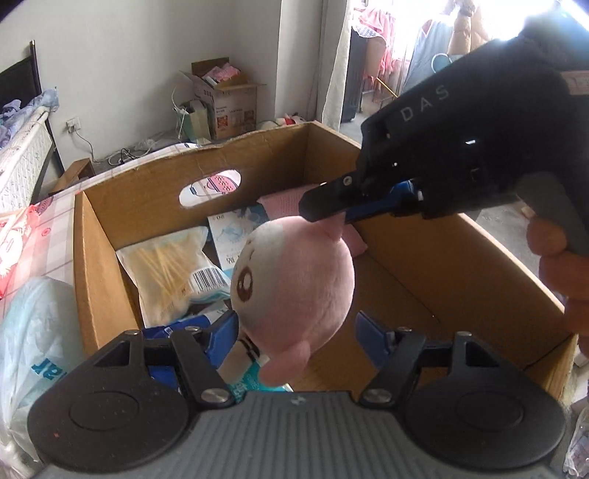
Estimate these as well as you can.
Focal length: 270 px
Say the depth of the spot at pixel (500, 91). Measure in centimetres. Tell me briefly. The distance between the lens and the spot at pixel (500, 91) is 5.6 cm.
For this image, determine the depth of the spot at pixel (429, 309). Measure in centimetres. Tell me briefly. Along the camera's viewing axis, the spot at pixel (429, 309) is 27.4 cm out.
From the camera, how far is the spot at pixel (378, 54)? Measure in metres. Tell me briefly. The distance between the lens and the spot at pixel (378, 54) is 1.491 m.
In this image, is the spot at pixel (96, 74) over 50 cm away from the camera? Yes
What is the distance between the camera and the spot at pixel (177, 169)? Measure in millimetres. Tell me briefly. The spot at pixel (177, 169) appears at a camera distance of 256 mm.
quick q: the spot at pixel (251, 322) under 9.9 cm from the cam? No
